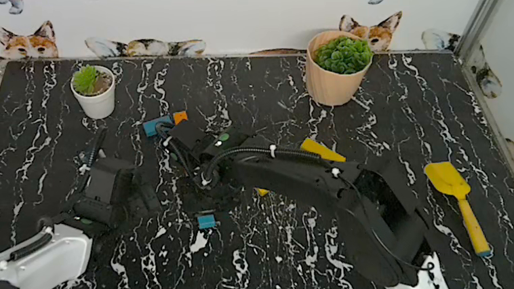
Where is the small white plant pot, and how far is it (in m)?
(93, 87), 1.067 m
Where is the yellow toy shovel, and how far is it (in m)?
(444, 176), 1.005 m
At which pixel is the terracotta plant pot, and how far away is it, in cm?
(338, 63), 107.6 cm
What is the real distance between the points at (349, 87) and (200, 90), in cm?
33.4
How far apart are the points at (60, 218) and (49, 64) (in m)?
0.64
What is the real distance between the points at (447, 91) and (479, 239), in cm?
38.3
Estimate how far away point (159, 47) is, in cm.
126.7
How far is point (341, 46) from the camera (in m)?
1.09
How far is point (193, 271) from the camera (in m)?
0.90
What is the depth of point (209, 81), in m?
1.20
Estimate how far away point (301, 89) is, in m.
1.18
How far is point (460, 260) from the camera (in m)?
0.92
